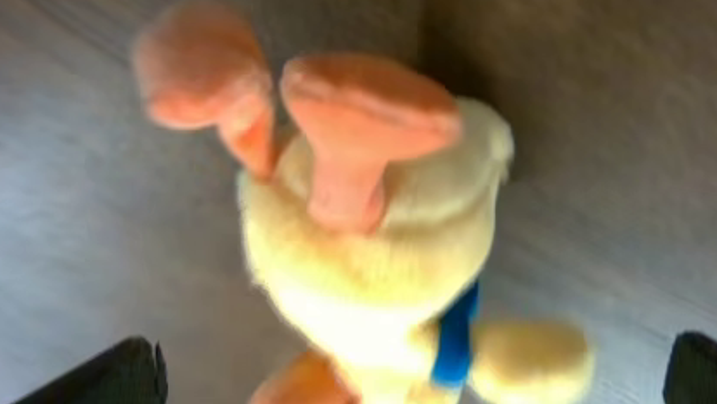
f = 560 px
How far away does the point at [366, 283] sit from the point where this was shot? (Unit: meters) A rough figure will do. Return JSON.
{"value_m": 0.13}
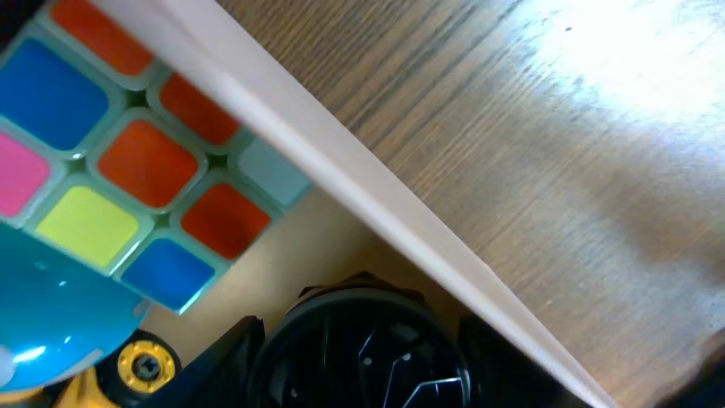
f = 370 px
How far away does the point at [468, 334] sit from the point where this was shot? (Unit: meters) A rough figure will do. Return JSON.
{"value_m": 0.09}
